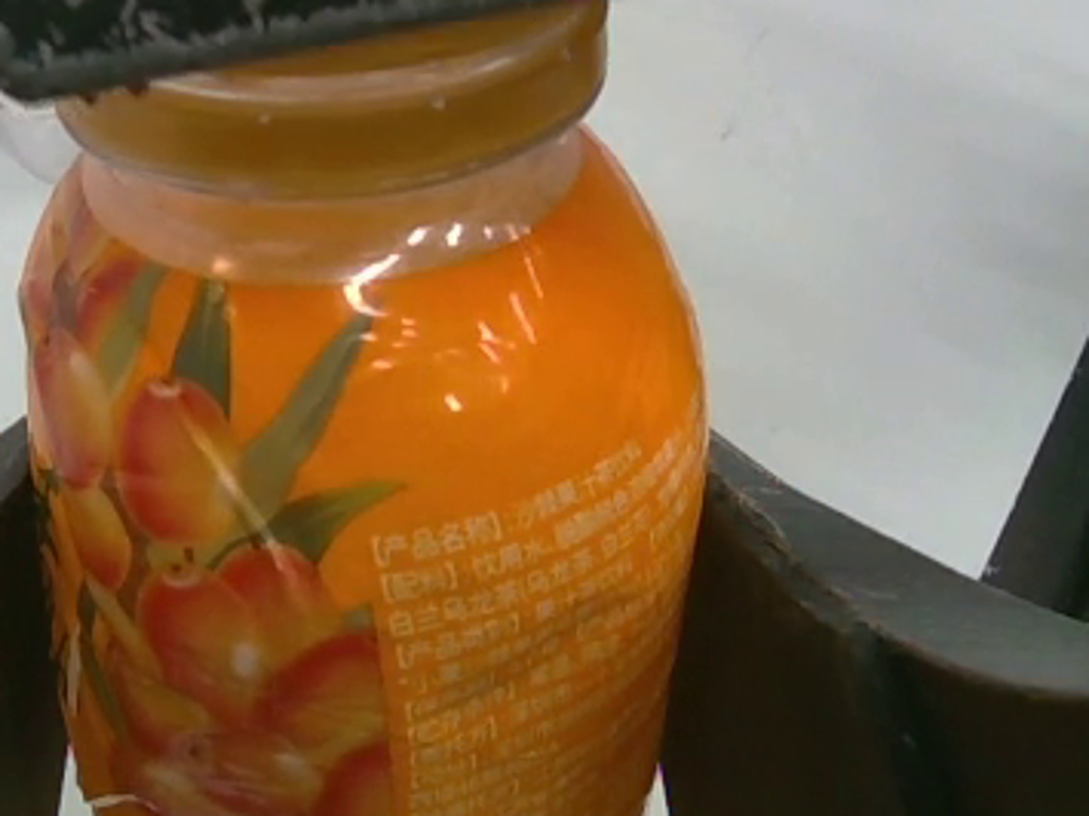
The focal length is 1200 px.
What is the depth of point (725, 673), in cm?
3.3
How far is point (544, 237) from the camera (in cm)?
9.1
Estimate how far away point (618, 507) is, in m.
0.091
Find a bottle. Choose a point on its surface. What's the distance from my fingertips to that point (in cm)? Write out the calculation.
Where the fingertips would meet: pixel (366, 418), depth ≈ 14.9 cm
Bottle: pixel (366, 381), depth ≈ 8.3 cm
Forward = object depth − fingertip depth = 8.3 − 14.9 = -6.6 cm
Right of the fingertips ≈ 0.1 cm
Down from the fingertips ≈ -1.0 cm
Total distance = √(forward² + right² + down²) = √((-6.6)² + 0.1² + (-1.0)²) = 6.7 cm
